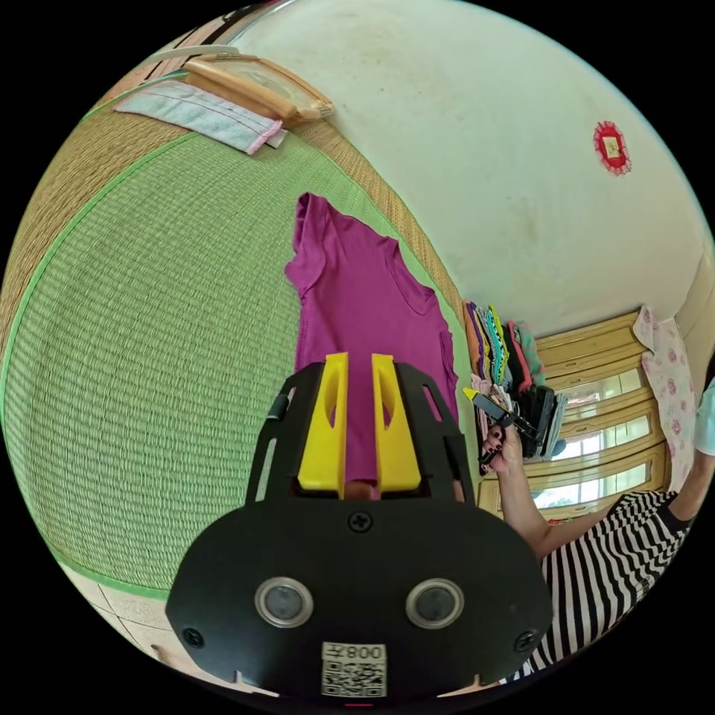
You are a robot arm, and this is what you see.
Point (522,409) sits 1.214 m from the camera.
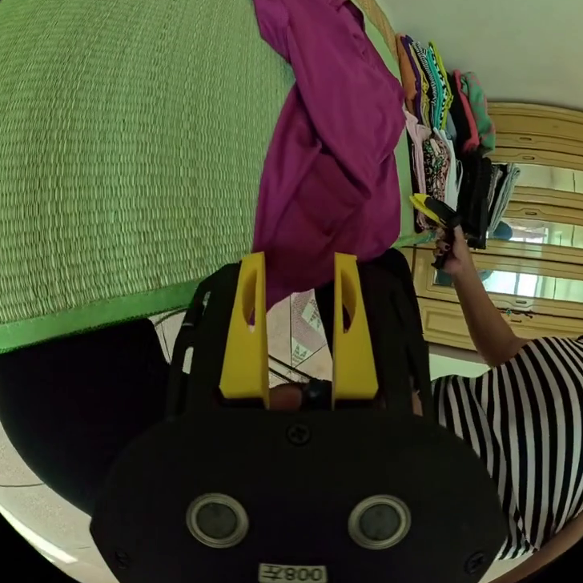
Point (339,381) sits 0.068 m from the camera.
